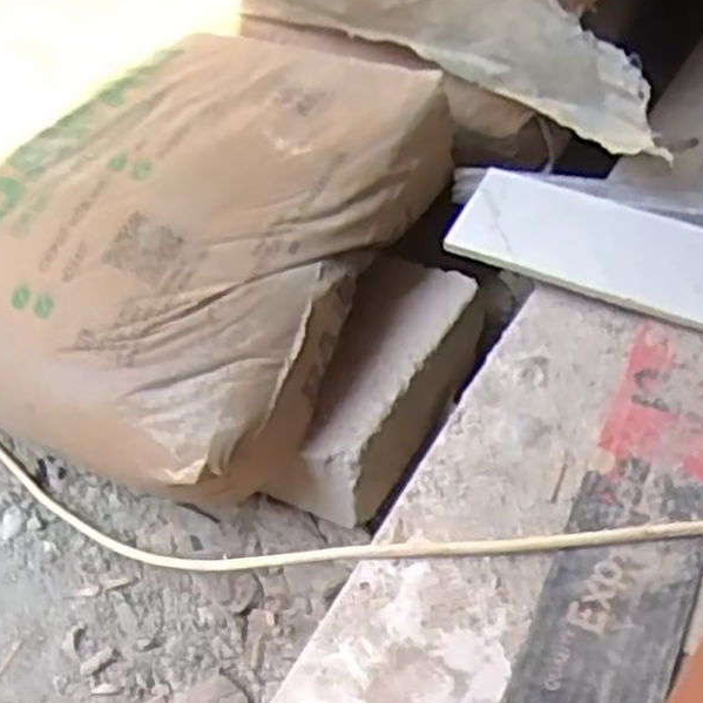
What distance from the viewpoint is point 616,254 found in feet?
1.941

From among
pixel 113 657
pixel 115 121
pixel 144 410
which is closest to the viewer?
pixel 144 410

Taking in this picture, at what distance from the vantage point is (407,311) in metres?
0.644

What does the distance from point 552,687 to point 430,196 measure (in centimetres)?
38.6

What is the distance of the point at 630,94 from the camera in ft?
1.924

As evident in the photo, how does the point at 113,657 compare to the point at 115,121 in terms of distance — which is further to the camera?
the point at 115,121

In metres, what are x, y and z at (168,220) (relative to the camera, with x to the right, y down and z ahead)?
(-0.115, -0.082, 0.545)

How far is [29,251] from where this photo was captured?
0.537m

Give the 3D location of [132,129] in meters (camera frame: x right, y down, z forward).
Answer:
(-0.149, -0.149, 0.593)

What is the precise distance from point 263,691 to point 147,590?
0.110m

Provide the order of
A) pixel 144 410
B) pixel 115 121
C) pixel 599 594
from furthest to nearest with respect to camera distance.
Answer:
pixel 115 121 → pixel 144 410 → pixel 599 594

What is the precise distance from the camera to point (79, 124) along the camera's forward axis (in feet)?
2.012

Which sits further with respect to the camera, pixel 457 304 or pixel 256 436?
pixel 457 304

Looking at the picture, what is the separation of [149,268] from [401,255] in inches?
9.06

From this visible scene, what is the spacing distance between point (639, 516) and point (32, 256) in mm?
386

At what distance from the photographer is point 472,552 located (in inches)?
17.93

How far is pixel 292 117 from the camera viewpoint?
1.974ft

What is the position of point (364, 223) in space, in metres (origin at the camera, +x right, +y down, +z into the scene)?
(0.007, -0.083, 0.587)

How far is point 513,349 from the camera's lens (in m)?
0.561

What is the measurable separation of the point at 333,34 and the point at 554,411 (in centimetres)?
35.6

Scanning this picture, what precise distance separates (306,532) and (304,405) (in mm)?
114

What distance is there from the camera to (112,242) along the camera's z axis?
53.5 cm

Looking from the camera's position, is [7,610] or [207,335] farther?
[7,610]
